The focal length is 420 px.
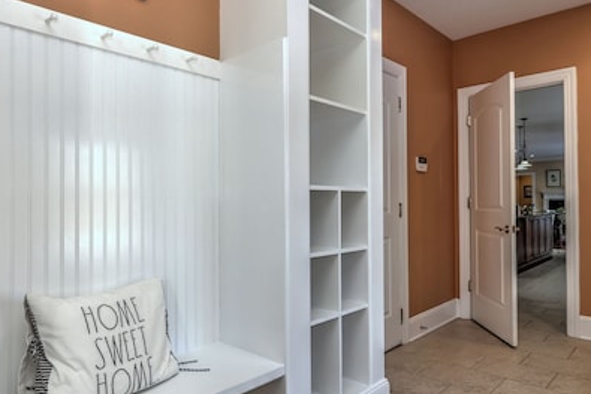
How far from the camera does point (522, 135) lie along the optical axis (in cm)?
825

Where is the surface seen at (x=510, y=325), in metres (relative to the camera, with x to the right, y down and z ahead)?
(1.56, 0.93, 2.94)

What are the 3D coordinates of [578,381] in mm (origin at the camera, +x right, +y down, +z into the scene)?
(1670, 1084, 2378)

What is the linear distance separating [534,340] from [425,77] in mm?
2244

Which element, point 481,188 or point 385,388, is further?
point 481,188

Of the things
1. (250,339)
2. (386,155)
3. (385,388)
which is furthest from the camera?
(386,155)

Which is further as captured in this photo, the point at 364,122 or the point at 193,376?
the point at 364,122

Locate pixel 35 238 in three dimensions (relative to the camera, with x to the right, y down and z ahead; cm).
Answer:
(-84, 14, 141)

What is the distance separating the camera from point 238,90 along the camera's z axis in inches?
72.7

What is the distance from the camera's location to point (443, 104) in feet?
12.1

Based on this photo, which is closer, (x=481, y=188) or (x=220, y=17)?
(x=220, y=17)

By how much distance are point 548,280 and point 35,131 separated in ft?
20.2

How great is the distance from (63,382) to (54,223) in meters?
0.50

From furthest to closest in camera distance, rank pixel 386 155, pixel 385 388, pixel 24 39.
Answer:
pixel 386 155
pixel 385 388
pixel 24 39

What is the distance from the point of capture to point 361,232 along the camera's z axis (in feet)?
6.87

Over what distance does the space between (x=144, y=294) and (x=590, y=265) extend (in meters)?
3.20

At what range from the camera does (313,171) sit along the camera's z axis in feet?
7.45

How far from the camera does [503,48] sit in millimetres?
3513

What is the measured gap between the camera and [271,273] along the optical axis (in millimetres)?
1701

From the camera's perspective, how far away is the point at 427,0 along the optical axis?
3.11 meters

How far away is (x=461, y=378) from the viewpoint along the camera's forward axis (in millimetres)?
2476

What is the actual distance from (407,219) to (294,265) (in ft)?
5.70

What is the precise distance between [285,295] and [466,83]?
2.98 m
